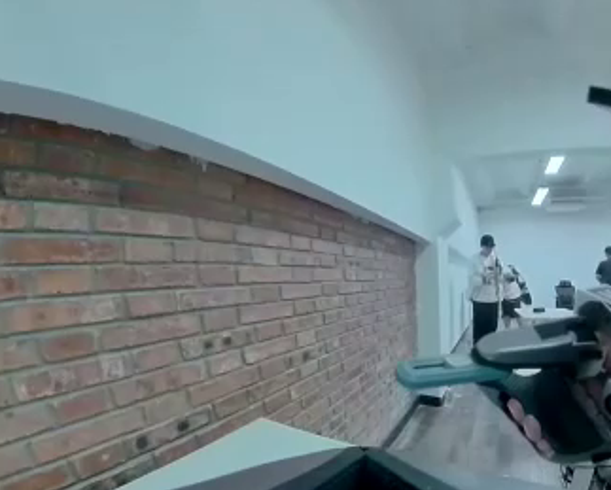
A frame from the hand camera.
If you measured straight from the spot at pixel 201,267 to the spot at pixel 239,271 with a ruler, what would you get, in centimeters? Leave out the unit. 12.1
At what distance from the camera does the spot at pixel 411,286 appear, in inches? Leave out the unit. 81.1
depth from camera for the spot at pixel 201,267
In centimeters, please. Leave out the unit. 71.3
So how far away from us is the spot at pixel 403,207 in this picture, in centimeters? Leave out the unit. 160.7
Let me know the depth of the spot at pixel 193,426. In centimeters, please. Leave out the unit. 59.6
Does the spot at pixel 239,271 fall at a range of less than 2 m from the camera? yes
